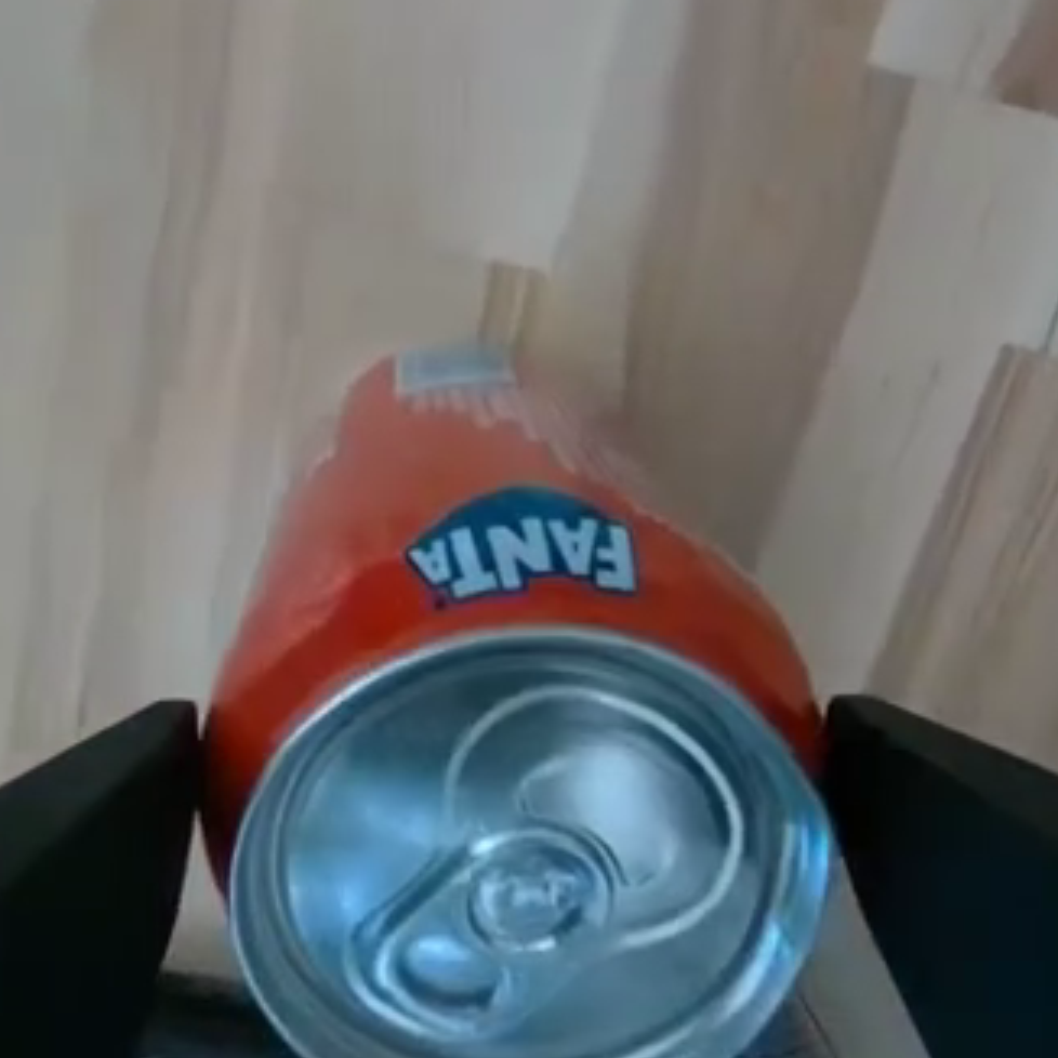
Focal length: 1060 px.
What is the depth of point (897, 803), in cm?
9.2
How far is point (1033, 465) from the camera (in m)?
0.209
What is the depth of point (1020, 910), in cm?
7.6
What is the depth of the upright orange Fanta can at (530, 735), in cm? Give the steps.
True span ≈ 5.9 cm
Endpoints: (270, 1016), (703, 550)
Span in the image = √((703 - 270)² + (1016 - 550)²) = 636 px
Depth = focal length × true span / span in the image = 1060 × 5.9 / 636 = 9.8 cm
